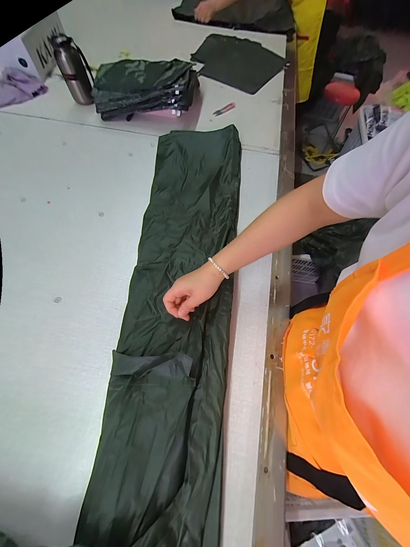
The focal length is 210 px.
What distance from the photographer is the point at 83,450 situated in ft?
1.168

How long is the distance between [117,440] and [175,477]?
102 mm

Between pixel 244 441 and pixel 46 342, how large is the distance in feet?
1.372

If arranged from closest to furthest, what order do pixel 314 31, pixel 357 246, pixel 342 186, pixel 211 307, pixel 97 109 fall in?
pixel 342 186 < pixel 211 307 < pixel 97 109 < pixel 357 246 < pixel 314 31

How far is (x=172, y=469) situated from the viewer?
314mm

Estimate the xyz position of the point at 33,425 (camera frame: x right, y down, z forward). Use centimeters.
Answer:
(-30.2, 26.7, 37.1)

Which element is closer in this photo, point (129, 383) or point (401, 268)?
point (401, 268)

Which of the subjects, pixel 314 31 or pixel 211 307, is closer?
pixel 211 307

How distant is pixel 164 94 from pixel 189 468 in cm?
90.2

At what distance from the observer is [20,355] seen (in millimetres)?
407

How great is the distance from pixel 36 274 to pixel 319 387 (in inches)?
22.59

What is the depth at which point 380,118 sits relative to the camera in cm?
149.7

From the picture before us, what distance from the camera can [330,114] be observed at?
2.139 meters

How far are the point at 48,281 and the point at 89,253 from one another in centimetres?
10.4

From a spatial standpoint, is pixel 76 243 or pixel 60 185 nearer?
pixel 76 243

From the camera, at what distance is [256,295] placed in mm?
479

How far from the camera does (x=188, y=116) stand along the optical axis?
2.287 feet

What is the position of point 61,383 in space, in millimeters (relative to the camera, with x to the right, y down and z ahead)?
(-270, 207, 397)

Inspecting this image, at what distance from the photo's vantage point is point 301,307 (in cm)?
43.3

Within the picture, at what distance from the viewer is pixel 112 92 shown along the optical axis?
0.707 meters

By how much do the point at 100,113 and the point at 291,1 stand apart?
51.18 inches

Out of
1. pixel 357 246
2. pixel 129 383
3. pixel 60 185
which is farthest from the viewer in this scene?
pixel 357 246

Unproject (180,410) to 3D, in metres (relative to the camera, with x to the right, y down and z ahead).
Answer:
(-0.040, 0.219, 0.337)
